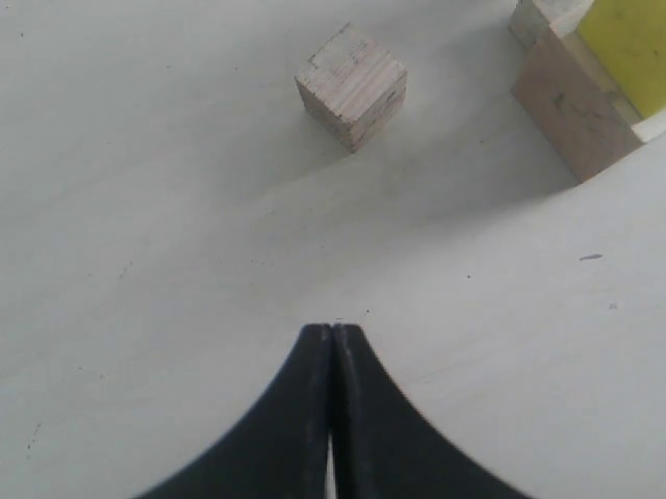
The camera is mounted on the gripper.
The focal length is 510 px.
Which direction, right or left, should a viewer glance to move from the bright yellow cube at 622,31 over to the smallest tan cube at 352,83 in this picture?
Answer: Left.
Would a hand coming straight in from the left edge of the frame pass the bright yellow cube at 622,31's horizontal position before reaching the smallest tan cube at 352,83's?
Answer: No.
